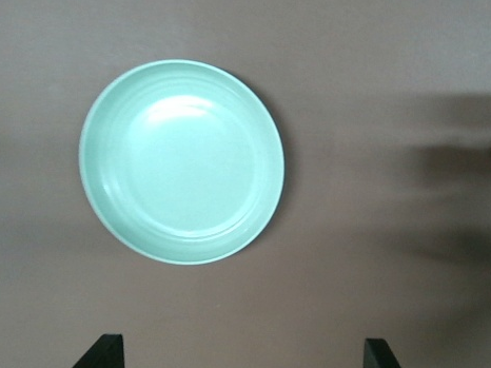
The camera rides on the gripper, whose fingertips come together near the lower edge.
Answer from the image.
> How big is the sideways gap from the hand to the pale mint-green plate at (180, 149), and which way in inches? No need to be exact. Format: JSON Count left as positive.
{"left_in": 3}
> The pale mint-green plate: still ahead of the fingertips after they advance 20 in in the direction they face? Format: JSON
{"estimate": false}
